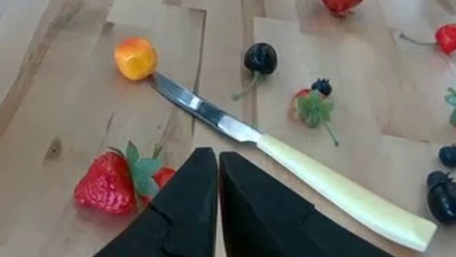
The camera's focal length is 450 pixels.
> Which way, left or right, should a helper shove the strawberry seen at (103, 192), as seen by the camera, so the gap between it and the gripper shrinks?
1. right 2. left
1.
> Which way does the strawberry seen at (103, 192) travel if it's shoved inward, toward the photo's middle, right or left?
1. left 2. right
2.
